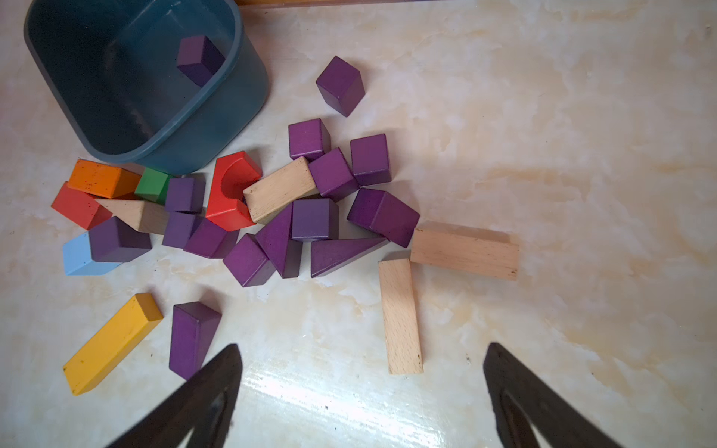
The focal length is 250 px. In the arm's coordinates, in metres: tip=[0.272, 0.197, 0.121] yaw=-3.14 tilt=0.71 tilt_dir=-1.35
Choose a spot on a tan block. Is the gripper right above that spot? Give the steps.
Tan block: at (400, 316)
Spot straight below the gripper: (384, 321)
Offset right in the image ~ 0.011 m
Offset up in the image ~ 0.004 m
Image right, in the arm's axes = (cos(yaw), sin(yaw)) = (cos(-3.14), sin(-3.14)) = (-1.000, -0.002)
Image up, in the arm's axes = (-sin(yaw), cos(yaw)) = (0.002, -1.000)
Move = offset right * image right + offset up * image up = 0.011 * (-1.000, -0.002) + 0.004 * (0.002, -1.000) = (-0.011, -0.004) m
Goal = tip + move = (0.272, 0.197) + (-0.011, -0.004) = (0.261, 0.193) m
Distance to move = sqrt((-0.011)**2 + (-0.004)**2) = 0.012 m
Lined up (within 0.02 m)? 0.012 < 0.02, so yes
